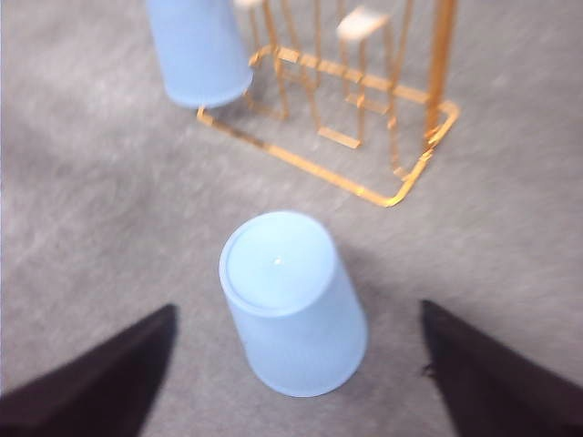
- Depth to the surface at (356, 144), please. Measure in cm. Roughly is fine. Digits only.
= 37
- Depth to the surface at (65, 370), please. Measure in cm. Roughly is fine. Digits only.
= 8
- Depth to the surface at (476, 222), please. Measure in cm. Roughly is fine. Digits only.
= 31
